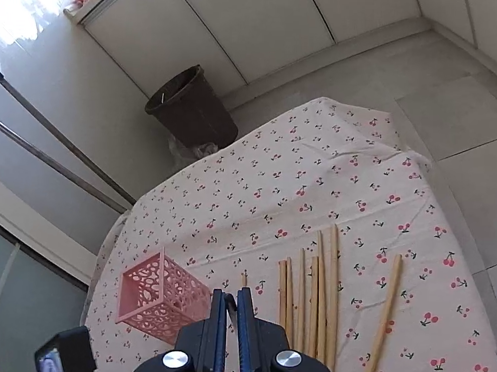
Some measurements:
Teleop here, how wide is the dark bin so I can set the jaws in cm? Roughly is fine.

Approx. 21 centimeters

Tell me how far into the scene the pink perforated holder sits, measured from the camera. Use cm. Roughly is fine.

Approx. 31 centimeters

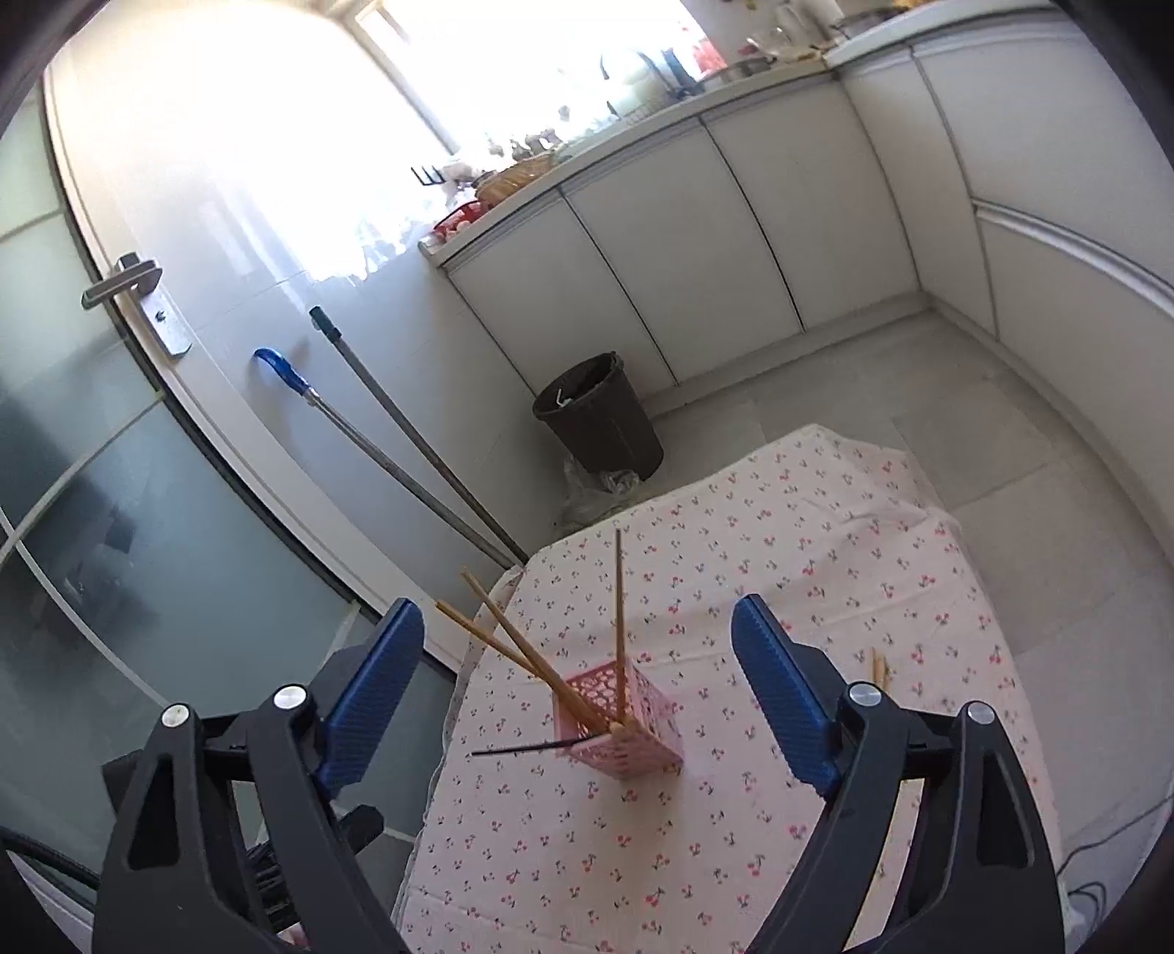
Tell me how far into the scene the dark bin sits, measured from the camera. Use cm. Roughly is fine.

Approx. 107 centimeters

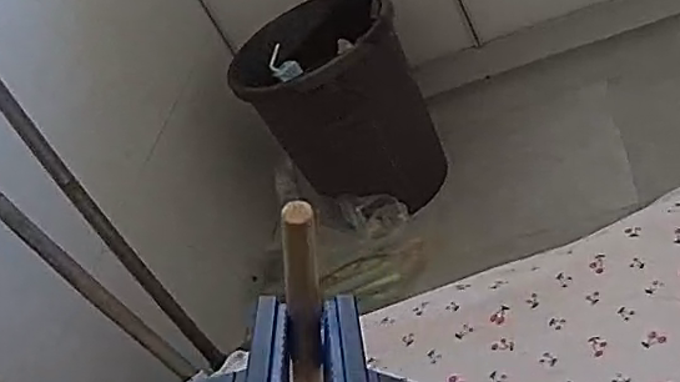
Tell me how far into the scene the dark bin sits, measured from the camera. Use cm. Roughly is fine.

Approx. 106 centimeters

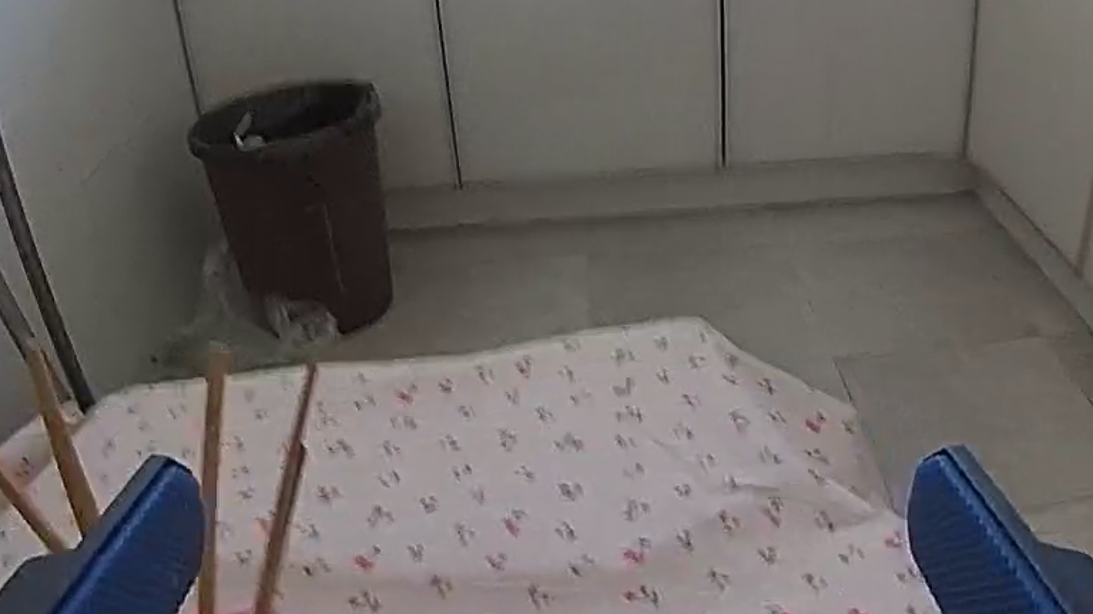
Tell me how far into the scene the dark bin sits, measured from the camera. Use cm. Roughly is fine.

Approx. 103 centimeters

